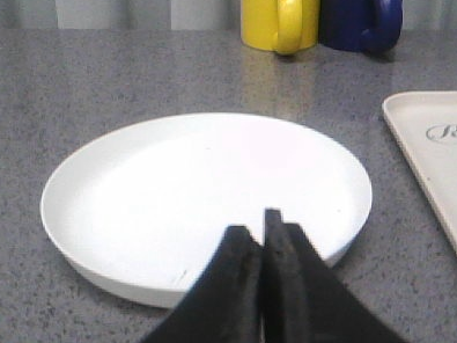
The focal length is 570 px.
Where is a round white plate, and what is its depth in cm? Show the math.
Pixel: (139, 205)
Edges: (54, 241), (358, 160)
Size in the image = √((358 − 54)² + (241 − 160)²) = 315 px
Physical size ≈ 18.0 cm
Depth = focal length × physical size / size in the image = 570 × 18.0 / 315 = 32.6 cm
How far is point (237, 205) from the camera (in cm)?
34.1
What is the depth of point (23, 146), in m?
0.41
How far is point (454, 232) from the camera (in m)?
0.29
